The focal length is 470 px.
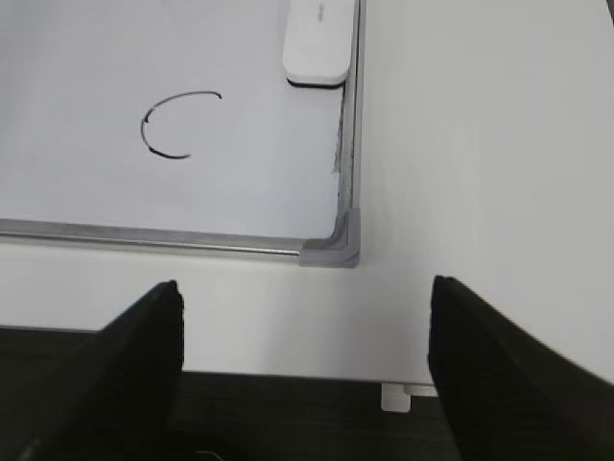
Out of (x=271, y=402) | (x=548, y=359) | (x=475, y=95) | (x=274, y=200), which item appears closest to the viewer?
(x=548, y=359)

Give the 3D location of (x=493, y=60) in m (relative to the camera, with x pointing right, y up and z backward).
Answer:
(0.178, 0.147, -0.458)

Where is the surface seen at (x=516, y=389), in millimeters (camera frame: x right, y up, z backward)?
(34, -29, -77)

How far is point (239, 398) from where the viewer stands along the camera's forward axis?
1024 millimetres

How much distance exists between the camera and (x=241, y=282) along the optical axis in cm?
36.1

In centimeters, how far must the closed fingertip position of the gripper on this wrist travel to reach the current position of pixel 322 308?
23.6

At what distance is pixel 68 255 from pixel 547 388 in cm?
37.3

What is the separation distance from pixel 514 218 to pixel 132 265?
306 mm

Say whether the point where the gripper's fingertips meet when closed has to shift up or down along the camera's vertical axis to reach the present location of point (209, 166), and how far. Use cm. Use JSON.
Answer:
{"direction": "up", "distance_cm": 6.5}

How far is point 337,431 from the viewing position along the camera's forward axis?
3.257 ft

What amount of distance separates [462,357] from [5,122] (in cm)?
45.8

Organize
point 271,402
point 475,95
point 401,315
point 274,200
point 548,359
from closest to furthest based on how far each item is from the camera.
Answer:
point 548,359 < point 401,315 < point 274,200 < point 475,95 < point 271,402

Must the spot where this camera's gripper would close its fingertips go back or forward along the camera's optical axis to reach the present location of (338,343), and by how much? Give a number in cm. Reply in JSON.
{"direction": "forward", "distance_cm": 22.1}

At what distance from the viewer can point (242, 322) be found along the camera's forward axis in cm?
34.8

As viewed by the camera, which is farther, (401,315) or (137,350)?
(401,315)

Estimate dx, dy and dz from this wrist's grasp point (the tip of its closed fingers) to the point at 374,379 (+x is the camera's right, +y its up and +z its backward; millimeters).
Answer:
(47, -91, -210)

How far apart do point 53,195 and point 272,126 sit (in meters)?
0.192

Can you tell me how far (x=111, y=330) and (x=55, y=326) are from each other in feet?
0.988

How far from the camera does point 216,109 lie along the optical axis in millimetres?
429

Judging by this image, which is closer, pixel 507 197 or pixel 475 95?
pixel 507 197

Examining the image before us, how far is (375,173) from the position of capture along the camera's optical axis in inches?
15.88

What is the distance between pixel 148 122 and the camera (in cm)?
42.2

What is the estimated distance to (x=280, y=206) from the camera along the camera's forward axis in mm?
385

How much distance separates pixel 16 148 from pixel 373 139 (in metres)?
0.311

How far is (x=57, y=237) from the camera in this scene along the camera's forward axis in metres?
0.373

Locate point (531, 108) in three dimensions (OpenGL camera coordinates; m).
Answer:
(0.202, 0.096, -0.433)

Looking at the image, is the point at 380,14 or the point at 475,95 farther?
the point at 380,14
